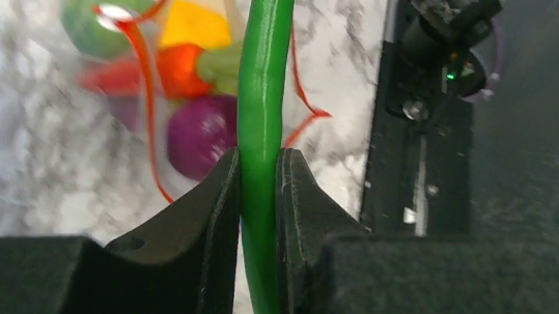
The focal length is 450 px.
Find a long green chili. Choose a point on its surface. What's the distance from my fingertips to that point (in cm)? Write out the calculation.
Where the fingertips would meet: pixel (261, 157), depth: about 14.9 cm
Long green chili: pixel (268, 29), depth: about 13.5 cm
Forward = object depth - fingertip depth = 13.5 - 14.9 = -1.4 cm
Right of the fingertips: about 0.3 cm
Down from the fingertips: about -4.0 cm
Distance = sqrt(forward^2 + right^2 + down^2) = sqrt((-1.4)^2 + 0.3^2 + (-4.0)^2) = 4.2 cm
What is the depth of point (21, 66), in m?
0.45
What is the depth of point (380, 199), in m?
0.48
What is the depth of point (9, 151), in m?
0.41
